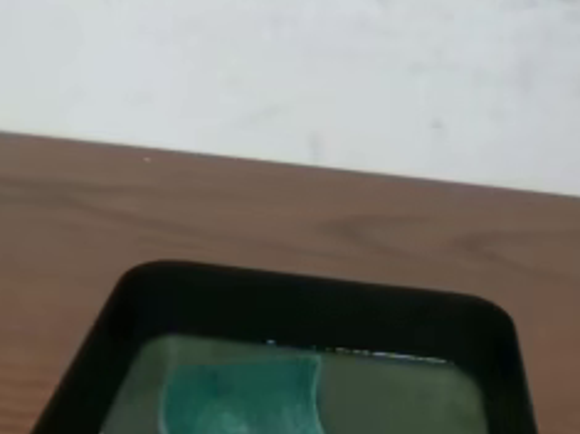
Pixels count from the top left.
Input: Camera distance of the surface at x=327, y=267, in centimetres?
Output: approx. 48.0 centimetres
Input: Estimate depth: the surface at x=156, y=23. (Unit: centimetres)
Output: approx. 57.2 centimetres
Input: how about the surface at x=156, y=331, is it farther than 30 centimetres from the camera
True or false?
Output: true
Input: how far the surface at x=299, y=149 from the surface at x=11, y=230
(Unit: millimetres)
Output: approx. 215 millimetres
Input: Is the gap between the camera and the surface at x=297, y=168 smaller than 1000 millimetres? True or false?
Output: true
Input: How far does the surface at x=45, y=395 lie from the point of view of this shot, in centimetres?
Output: approx. 36.0 centimetres
